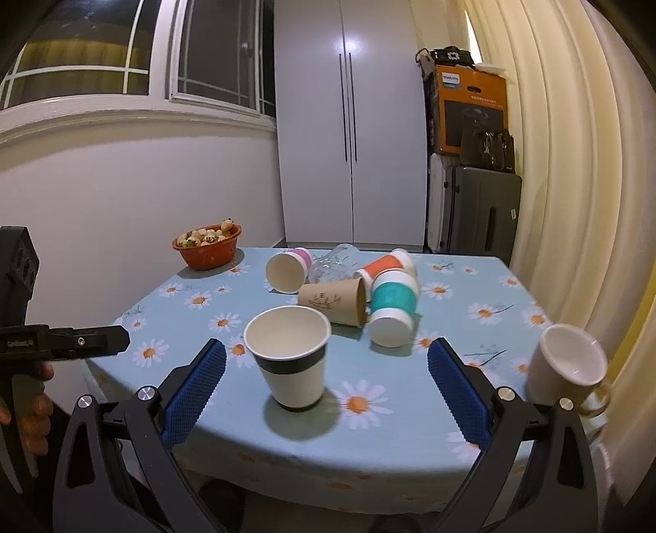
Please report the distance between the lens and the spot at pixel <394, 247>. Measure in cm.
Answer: 174.3 centimetres
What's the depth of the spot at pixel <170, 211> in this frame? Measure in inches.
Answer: 31.7 inches
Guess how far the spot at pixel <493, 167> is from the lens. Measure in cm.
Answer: 93.7 centimetres
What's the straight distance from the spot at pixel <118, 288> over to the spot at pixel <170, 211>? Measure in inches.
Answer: 14.2 inches
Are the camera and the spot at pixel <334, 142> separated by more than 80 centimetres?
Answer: yes
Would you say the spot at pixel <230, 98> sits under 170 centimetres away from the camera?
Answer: yes
